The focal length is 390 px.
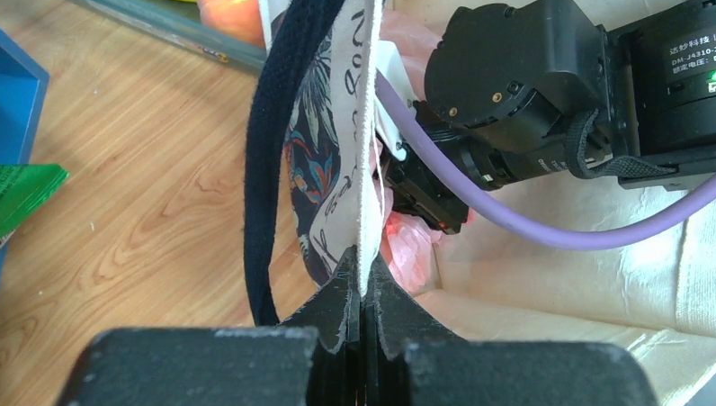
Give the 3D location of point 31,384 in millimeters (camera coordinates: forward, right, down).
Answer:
(306, -257, 143)

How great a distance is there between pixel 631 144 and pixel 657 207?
85 mm

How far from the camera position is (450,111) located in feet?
0.59

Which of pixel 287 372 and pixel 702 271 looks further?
pixel 702 271

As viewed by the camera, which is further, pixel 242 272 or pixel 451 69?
pixel 242 272

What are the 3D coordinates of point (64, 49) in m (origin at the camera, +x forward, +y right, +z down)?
(0.366, -0.273, -0.143)

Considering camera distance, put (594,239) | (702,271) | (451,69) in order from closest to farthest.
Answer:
(594,239) < (451,69) < (702,271)

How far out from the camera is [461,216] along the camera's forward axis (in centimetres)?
29.4

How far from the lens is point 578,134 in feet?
0.58

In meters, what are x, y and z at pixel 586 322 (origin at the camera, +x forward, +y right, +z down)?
(0.250, 0.151, 0.079)

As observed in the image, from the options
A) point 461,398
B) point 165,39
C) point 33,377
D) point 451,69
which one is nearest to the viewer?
point 461,398

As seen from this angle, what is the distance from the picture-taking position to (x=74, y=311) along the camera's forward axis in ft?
1.06

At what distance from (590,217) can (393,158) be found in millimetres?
144

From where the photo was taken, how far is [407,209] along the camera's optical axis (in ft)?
0.98

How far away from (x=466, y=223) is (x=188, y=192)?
9.88 inches

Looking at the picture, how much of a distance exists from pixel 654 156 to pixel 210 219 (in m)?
0.33

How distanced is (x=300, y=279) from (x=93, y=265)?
6.92 inches

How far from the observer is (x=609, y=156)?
19.3 cm

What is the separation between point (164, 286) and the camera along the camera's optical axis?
0.34m

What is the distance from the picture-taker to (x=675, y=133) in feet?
0.55

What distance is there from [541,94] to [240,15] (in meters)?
0.27

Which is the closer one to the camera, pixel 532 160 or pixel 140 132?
pixel 532 160

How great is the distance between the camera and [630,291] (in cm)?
23.3
